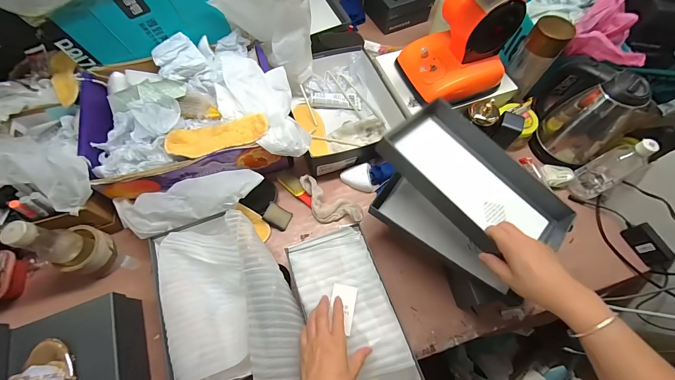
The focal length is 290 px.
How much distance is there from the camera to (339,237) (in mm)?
572

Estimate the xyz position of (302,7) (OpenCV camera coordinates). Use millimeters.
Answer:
(-74, -380, 604)

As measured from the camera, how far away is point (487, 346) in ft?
2.89

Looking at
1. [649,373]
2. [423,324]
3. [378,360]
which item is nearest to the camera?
[649,373]

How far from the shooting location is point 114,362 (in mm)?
464

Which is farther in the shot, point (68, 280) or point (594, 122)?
point (594, 122)

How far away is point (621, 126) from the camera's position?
0.63 metres

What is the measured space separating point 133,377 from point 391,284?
490 millimetres

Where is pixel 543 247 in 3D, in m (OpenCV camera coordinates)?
(0.268, 0.075, 0.378)

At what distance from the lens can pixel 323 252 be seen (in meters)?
0.56

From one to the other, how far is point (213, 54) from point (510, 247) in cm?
72.5

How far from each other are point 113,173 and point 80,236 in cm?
13.7

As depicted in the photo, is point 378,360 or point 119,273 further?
point 119,273

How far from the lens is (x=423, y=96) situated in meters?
0.67

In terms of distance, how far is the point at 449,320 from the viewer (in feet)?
1.94

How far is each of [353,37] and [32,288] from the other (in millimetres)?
961

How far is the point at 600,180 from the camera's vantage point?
70.5 centimetres

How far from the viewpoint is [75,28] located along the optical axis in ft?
1.96

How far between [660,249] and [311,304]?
745mm

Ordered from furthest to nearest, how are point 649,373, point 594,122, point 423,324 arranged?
point 594,122 > point 423,324 > point 649,373

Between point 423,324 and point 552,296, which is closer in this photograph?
point 552,296

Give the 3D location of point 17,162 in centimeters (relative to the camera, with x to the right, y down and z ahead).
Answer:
(-55.0, -4.7, 49.8)

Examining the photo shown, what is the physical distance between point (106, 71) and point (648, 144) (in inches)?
46.40
